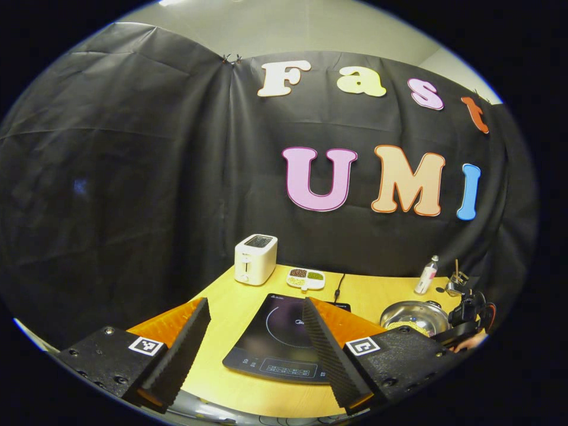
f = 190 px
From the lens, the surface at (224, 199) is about 0.919m away.
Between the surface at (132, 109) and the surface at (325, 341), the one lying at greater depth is the surface at (132, 109).
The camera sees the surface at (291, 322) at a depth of 0.422m.
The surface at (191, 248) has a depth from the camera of 0.785m.
